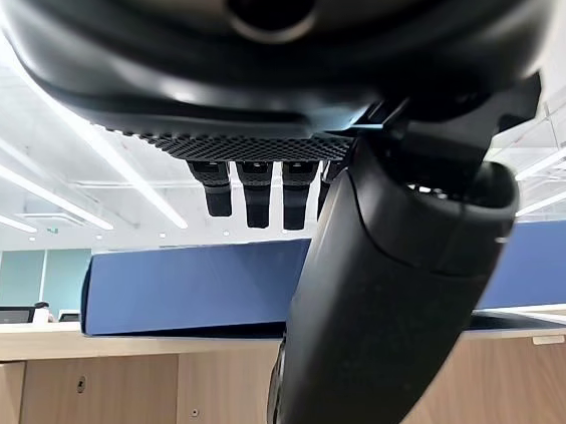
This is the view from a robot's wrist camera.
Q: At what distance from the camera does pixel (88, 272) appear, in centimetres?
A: 14.9 centimetres
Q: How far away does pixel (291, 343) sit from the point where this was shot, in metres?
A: 0.086 metres
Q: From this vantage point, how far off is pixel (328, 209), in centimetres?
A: 7.4 centimetres
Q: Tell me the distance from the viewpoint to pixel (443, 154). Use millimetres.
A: 58 millimetres
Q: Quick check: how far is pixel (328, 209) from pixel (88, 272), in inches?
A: 5.3 inches
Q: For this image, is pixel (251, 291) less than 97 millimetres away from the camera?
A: no
